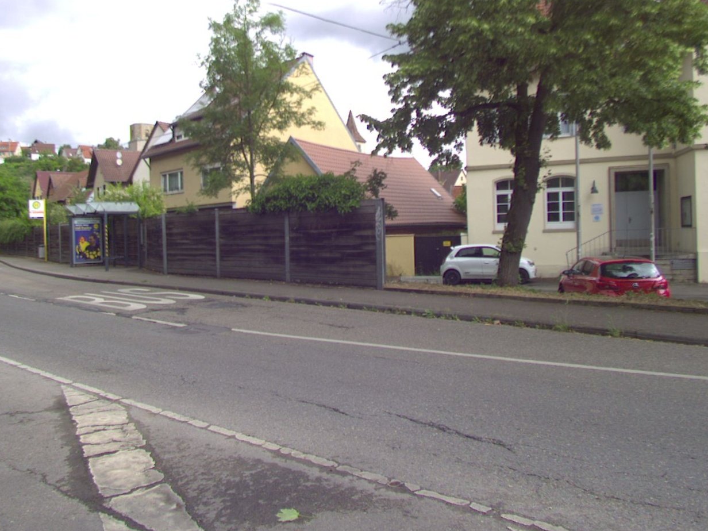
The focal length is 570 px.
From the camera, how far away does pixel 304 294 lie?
13152 mm

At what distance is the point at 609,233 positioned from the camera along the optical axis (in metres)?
24.2

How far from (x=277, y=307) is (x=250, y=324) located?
1.96 m

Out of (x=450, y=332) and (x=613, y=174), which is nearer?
(x=450, y=332)

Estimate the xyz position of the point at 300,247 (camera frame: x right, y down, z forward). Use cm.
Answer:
(-141, -47, 1499)

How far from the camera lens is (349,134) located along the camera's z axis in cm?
4080

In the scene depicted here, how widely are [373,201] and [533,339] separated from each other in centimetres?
828

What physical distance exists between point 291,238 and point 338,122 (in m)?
26.3

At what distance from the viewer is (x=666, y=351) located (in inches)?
300

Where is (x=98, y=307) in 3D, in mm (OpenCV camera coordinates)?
(-5910, 952, 12729)

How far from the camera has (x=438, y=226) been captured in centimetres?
3235

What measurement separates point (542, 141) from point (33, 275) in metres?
20.9

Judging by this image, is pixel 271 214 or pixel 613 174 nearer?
pixel 271 214

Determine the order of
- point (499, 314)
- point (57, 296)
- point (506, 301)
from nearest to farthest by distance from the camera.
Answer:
1. point (499, 314)
2. point (506, 301)
3. point (57, 296)

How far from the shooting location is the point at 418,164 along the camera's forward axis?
130 ft

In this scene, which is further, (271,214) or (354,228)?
(271,214)

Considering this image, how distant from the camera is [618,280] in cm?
1421

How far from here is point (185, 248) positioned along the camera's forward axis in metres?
18.2

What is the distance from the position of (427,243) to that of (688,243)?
9.62 meters

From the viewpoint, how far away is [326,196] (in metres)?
13.9

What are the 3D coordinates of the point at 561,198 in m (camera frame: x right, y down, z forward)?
(9.61, -3.10, 28.25)

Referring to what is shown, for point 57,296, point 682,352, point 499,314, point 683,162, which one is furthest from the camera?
point 683,162

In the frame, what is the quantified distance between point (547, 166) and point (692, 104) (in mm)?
3085
